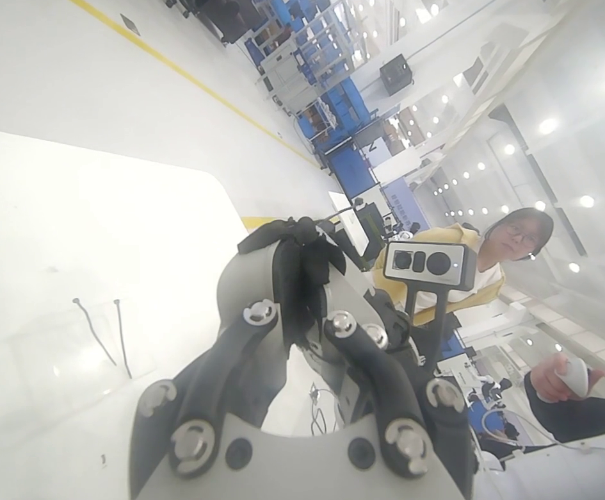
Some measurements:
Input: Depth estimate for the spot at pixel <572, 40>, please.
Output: 6.14 m
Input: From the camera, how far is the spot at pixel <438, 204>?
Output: 9.63 m
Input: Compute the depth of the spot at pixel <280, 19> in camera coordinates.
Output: 5.78 m
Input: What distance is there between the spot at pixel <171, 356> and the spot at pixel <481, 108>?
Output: 10.73 m
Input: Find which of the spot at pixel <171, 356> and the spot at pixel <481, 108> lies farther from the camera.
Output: the spot at pixel <481, 108>
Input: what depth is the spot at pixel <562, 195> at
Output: 8.21 m
